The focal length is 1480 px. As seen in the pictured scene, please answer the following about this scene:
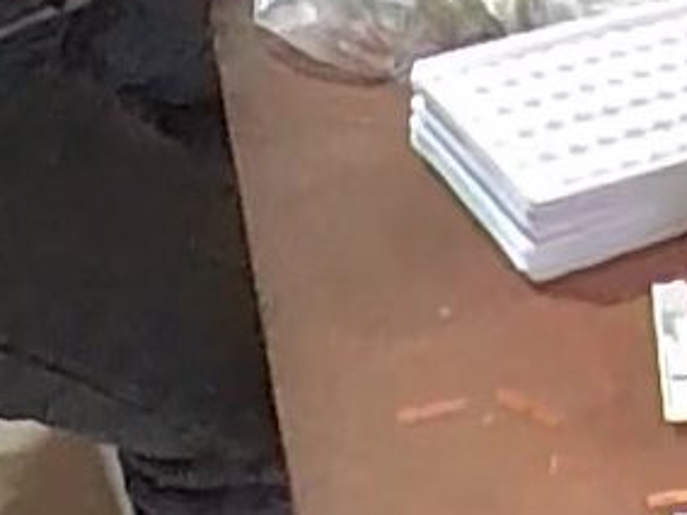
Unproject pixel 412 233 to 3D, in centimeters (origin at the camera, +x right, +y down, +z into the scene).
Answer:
(2.4, -0.9, 52.5)

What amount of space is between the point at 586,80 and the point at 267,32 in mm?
157

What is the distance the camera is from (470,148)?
20.40 inches

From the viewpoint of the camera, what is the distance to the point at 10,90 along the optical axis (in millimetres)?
895

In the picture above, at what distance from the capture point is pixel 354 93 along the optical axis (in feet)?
2.01

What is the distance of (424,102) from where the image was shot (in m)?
0.55

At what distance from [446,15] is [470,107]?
95 millimetres

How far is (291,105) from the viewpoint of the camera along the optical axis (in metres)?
0.60

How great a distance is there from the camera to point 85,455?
4.602ft

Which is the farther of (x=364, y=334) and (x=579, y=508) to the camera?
(x=364, y=334)

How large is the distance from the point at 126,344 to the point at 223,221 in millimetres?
89

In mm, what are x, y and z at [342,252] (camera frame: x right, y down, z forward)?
(0, -2, 517)

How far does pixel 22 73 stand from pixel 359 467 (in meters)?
0.53

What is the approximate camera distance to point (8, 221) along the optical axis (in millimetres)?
869

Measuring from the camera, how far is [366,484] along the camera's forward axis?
445 millimetres

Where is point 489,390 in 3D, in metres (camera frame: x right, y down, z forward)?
(0.046, 0.042, 0.470)

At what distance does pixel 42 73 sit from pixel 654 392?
1.853 feet

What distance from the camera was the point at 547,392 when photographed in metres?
0.47

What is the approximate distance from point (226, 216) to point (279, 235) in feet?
1.09
